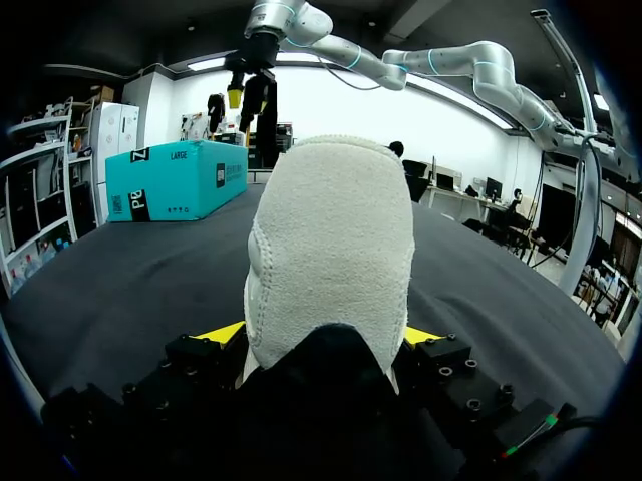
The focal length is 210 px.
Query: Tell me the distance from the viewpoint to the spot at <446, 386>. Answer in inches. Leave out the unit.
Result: 1.8
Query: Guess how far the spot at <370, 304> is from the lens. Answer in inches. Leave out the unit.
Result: 2.3
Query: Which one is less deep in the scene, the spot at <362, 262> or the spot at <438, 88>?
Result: spot at <362, 262>
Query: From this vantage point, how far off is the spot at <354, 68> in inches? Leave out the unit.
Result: 20.3
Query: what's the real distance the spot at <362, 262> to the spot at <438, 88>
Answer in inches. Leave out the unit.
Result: 154.7
